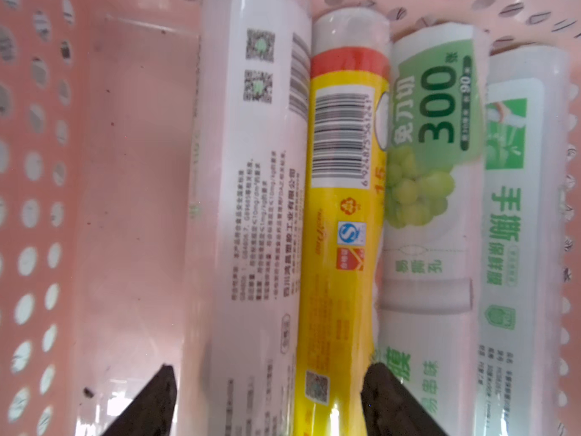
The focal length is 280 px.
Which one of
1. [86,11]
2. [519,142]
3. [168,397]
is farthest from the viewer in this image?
[519,142]

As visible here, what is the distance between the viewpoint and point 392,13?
128mm

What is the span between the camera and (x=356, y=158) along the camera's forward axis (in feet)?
0.391

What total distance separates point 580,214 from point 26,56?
0.765 feet

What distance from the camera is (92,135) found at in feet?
0.415

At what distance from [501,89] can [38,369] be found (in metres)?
0.225

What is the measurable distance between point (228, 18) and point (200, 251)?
0.076 meters

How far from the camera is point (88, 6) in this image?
11.8cm

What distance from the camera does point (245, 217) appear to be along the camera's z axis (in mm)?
98

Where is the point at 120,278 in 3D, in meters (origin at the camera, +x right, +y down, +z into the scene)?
(-0.080, 0.027, 0.129)

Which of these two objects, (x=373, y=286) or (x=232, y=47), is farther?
(x=373, y=286)

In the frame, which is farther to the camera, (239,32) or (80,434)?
(80,434)

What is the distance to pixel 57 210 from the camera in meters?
0.104

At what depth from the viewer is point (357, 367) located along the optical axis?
11.8cm

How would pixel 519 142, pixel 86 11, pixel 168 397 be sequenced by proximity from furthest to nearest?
pixel 519 142
pixel 86 11
pixel 168 397

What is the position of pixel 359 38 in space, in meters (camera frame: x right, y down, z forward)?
(0.028, -0.070, 0.122)

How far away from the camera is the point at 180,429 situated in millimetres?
97

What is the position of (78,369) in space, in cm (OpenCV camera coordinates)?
(-9.8, 6.5, 12.4)

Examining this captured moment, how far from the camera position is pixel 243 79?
9.8 centimetres

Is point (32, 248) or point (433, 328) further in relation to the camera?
point (433, 328)

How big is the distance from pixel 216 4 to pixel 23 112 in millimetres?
71

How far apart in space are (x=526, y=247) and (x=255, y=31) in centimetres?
14.6

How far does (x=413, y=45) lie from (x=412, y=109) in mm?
26
